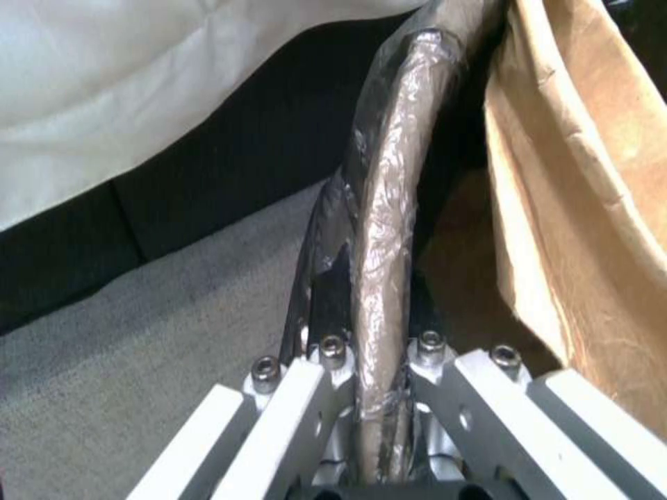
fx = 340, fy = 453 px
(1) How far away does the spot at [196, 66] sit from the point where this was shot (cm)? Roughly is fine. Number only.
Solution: 15
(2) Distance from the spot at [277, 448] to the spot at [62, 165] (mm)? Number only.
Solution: 138
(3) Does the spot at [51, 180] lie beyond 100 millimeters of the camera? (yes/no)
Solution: Yes
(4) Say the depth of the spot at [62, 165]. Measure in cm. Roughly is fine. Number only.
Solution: 14
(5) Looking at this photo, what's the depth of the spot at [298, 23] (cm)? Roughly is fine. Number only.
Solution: 17
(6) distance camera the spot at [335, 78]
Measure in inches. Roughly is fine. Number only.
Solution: 9
